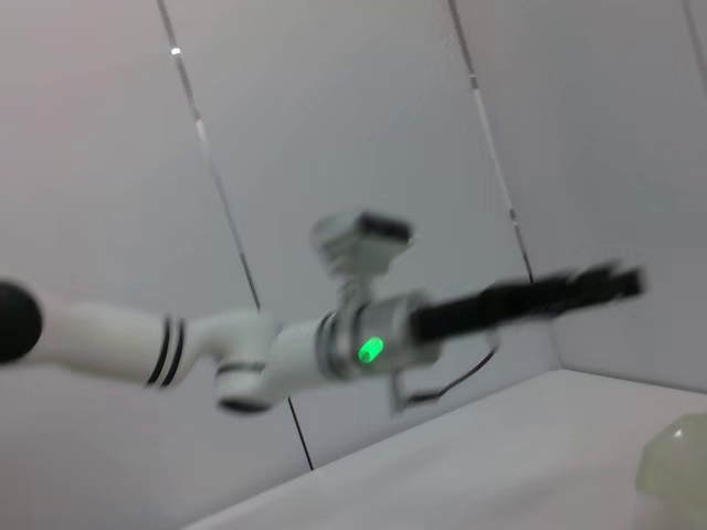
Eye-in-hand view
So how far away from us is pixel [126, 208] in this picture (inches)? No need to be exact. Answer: I'd estimate 34 in.
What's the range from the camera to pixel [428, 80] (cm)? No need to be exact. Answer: Somewhere near 98 cm.
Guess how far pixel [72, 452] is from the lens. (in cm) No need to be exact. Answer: About 85 cm from the camera.
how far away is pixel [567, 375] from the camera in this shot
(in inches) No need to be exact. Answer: It's roughly 39 in from the lens.
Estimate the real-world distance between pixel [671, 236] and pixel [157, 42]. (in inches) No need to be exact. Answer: Approximately 26 in.
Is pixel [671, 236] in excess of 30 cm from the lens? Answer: yes
